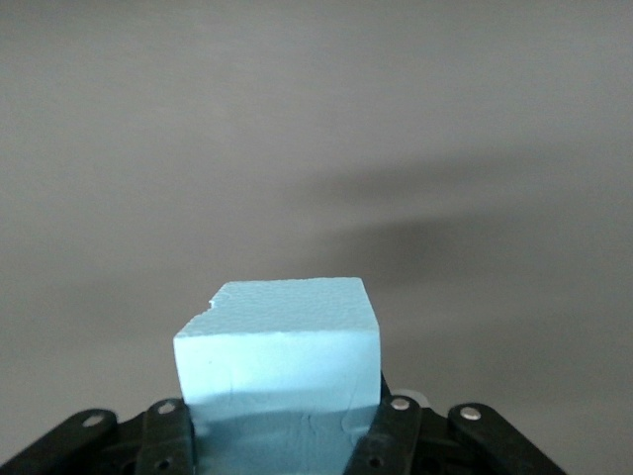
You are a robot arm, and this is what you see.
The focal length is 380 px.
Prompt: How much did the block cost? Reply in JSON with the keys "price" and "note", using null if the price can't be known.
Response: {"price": null, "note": "The photo doesn't show what the block cost."}

Prompt: Please report the distance between the lens and the blue block seen at [280, 360]. Report lengths in centimetres. Answer in a sentence.
Response: In this image, the depth of the blue block seen at [280, 360] is roughly 10.3 cm.

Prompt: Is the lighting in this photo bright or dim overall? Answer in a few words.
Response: Fairly dim overall

Prompt: How far off is the surface at [452, 191] from whoever took this picture? Report lengths in centimetres. Answer in a sentence.
Response: From the viewpoint of this photo, the surface at [452, 191] is 37.5 cm away.

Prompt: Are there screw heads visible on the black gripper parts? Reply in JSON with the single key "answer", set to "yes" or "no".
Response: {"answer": "yes"}

